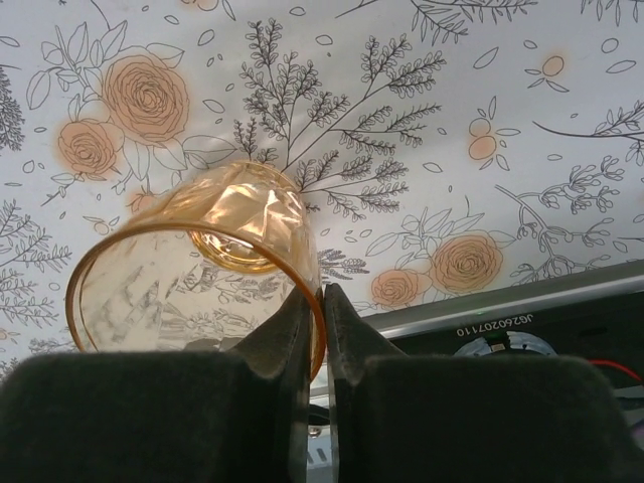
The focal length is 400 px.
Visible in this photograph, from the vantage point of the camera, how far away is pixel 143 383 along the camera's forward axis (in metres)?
0.03

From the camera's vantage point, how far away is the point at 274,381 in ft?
0.20

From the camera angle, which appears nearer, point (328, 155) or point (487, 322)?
point (328, 155)

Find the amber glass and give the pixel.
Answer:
(191,272)

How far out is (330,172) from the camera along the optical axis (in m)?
0.19

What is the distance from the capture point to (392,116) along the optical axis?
18.0 centimetres

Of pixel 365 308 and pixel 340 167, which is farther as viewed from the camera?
pixel 365 308

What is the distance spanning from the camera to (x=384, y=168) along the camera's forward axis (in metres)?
0.19

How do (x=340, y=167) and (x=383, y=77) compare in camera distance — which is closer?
(x=383, y=77)

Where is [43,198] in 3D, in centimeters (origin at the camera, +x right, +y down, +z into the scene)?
(-14.6, -2.1, 20.4)

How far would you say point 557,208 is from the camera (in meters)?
0.20

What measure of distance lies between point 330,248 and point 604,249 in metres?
0.15

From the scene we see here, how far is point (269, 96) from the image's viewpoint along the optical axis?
17.7 centimetres

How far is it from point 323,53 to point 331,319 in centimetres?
11.8

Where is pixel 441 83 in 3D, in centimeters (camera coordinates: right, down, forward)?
(5.1, -6.9, 17.3)

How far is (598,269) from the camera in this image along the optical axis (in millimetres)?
219

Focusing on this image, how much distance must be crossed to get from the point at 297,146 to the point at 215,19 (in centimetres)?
6.2

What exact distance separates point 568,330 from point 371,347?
7.79 inches
